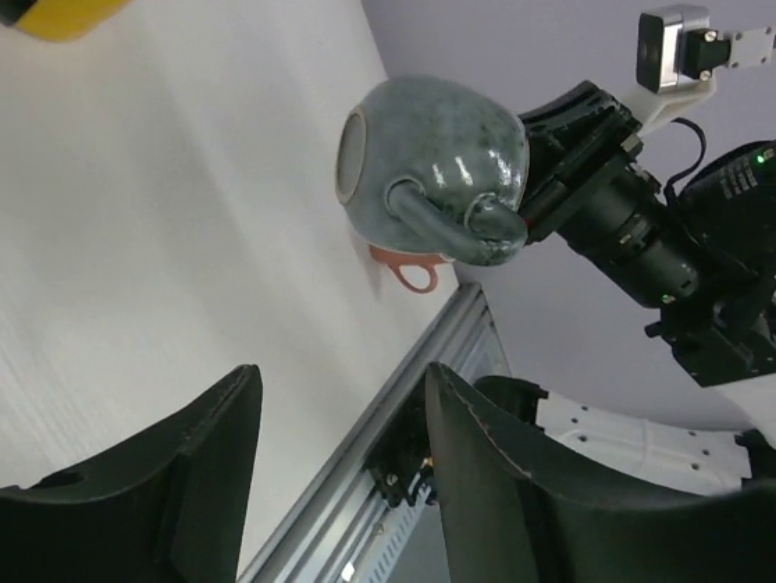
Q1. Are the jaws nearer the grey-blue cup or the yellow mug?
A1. closer: the grey-blue cup

